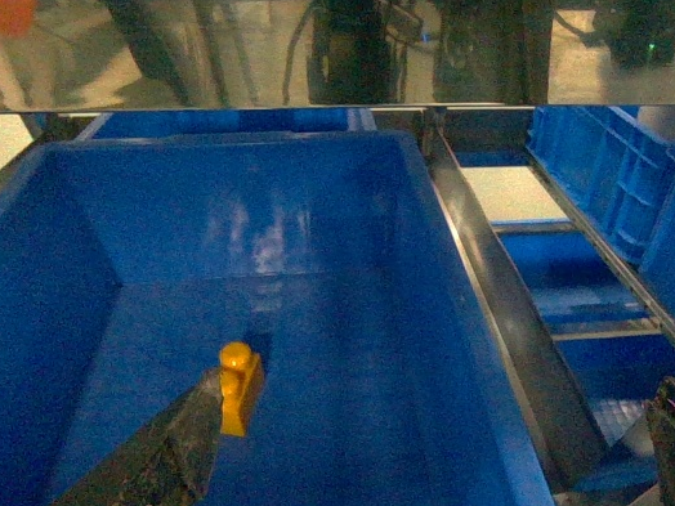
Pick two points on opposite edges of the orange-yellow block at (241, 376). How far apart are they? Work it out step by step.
True size ≈ 8.0 cm
Edge pixels: (240, 342), (243, 435)
Apparent size = √((243 - 240)² + (435 - 342)²) = 93 px
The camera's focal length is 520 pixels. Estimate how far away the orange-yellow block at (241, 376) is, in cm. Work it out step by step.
Distance from the camera = focal length · true size / apparent size = 520 · 8.0 / 93 = 44.7 cm
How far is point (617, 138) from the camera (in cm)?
66.2
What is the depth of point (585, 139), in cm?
75.5
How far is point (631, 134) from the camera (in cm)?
63.2
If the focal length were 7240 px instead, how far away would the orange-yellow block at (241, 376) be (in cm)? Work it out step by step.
Distance from the camera = focal length · true size / apparent size = 7240 · 8.0 / 93 = 622.8 cm
